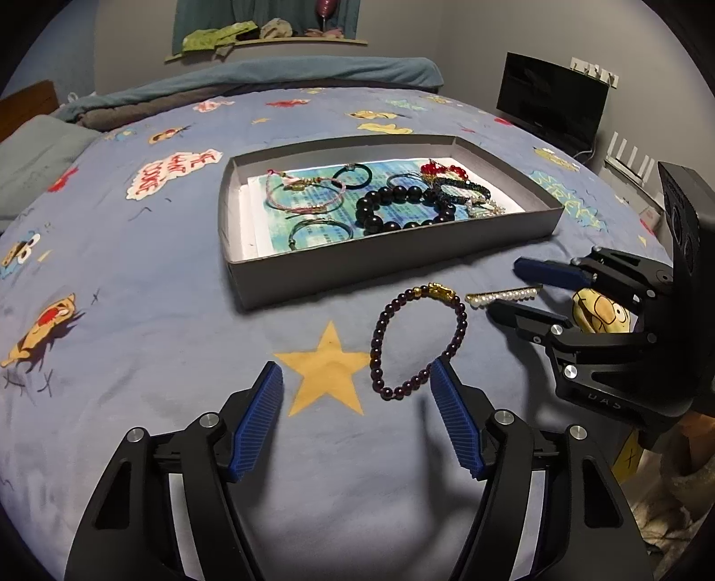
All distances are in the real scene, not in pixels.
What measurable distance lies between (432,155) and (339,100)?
20.48 inches

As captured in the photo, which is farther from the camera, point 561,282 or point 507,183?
point 507,183

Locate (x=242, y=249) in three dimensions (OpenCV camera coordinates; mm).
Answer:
(-84, -34, 187)

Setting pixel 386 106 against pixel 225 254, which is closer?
pixel 225 254

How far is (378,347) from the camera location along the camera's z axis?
0.144m

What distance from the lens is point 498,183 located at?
281mm

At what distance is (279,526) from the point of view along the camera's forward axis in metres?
0.085

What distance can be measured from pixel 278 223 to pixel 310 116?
430mm

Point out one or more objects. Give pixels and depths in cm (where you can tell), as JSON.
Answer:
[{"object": "grey tray", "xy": [491, 236], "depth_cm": 18.7}, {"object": "pearl hair clip", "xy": [502, 296], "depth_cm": 16.4}, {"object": "dark monitor", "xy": [552, 96]}, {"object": "folded blanket", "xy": [267, 75], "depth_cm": 80.6}, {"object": "large black bead bracelet", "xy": [393, 206]}, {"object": "blue cartoon-print sheet", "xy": [156, 313], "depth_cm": 14.4}]

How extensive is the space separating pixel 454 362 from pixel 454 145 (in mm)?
316

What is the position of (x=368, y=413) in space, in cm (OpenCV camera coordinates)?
(0.5, 5.7, 12.5)

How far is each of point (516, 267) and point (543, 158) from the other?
1.655 ft

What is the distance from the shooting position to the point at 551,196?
0.219m

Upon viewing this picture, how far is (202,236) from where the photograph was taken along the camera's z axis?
200 millimetres

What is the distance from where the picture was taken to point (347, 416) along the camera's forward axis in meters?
0.122

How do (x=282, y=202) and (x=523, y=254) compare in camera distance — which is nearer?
(x=523, y=254)

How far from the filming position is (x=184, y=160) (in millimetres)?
321

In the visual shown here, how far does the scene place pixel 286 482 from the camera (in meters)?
0.099
